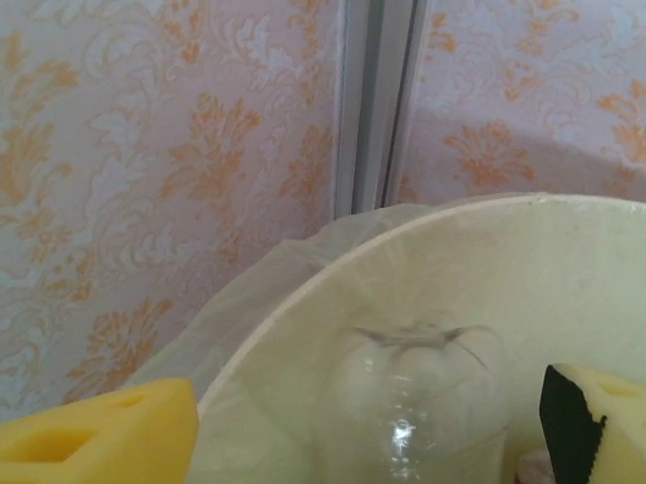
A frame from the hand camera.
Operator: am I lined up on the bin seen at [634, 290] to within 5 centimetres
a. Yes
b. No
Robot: b. No
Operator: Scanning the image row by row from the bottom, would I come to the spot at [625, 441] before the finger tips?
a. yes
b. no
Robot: a. yes
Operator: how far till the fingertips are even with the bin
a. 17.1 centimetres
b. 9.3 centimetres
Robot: b. 9.3 centimetres
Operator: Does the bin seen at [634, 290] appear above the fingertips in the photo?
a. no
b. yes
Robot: b. yes
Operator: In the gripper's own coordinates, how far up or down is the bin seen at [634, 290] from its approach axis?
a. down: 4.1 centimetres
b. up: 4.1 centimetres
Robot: a. down: 4.1 centimetres
